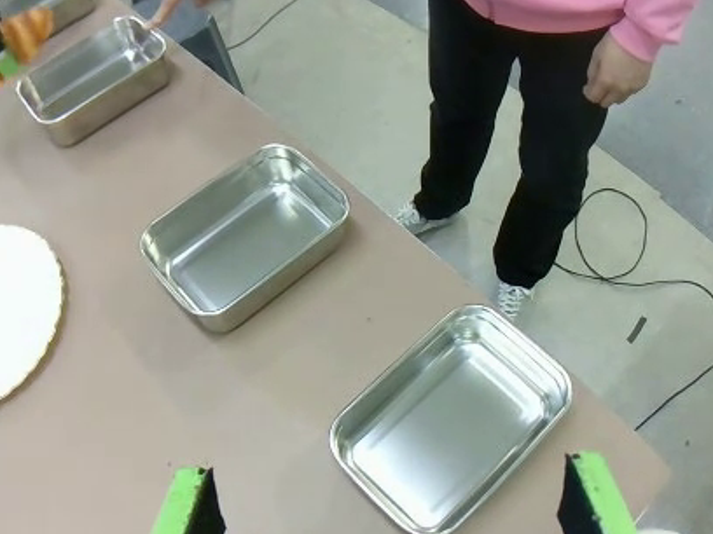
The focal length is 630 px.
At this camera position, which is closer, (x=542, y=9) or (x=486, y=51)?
(x=542, y=9)

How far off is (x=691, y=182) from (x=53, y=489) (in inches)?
76.44

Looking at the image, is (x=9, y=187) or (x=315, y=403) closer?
(x=315, y=403)

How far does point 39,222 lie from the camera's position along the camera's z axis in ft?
2.184

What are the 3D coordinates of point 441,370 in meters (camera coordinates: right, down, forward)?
(0.075, 0.092, 0.554)

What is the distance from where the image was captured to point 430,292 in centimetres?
60.7

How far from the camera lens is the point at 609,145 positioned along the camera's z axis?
6.252ft

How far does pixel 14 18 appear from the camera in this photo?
0.589 m

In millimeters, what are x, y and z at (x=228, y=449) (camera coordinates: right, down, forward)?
(-113, 159, 530)

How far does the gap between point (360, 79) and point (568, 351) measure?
45.08 inches

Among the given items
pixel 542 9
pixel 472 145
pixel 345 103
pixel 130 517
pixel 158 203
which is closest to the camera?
pixel 130 517

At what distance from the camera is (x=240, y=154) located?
0.705 m

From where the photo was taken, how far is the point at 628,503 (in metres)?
0.491

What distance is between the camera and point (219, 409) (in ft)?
1.806

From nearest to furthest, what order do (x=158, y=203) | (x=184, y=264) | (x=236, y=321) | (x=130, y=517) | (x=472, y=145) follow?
1. (x=130, y=517)
2. (x=236, y=321)
3. (x=184, y=264)
4. (x=158, y=203)
5. (x=472, y=145)

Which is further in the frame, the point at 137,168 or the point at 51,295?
the point at 137,168

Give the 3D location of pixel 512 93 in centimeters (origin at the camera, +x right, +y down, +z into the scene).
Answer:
(52.9, -59.5, 205.6)

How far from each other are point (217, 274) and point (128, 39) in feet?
1.313

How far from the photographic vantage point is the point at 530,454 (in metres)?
0.521

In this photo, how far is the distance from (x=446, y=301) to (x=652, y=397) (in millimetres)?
1129

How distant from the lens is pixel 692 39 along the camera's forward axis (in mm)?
2203

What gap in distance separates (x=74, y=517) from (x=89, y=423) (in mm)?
91

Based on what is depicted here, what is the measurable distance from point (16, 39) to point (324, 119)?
4.762 feet
